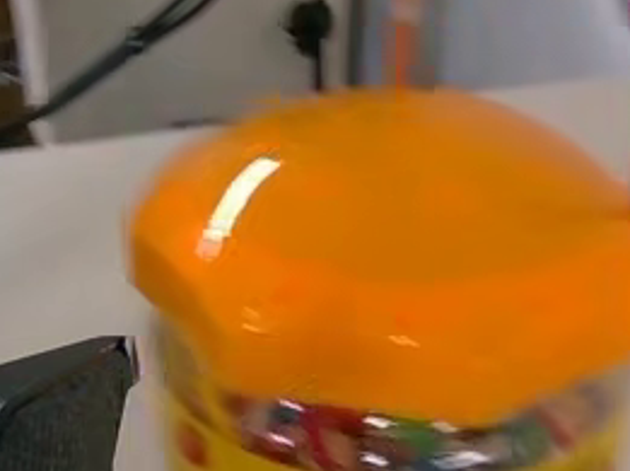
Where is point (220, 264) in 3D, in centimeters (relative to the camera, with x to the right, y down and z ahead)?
(-2.2, 0.7, 22.5)

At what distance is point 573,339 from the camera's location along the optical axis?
0.716 feet

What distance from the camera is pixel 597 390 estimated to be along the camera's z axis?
0.232m

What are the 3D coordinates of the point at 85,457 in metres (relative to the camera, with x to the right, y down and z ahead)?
(-0.021, 0.021, 0.090)

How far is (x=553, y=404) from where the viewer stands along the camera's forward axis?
225 mm

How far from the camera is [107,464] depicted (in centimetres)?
9.6

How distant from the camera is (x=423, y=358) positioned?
21.0 centimetres

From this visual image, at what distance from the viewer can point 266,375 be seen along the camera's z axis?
0.220m

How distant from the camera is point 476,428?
22.1 cm

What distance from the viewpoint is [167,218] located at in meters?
0.245

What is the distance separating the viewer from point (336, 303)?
0.699ft
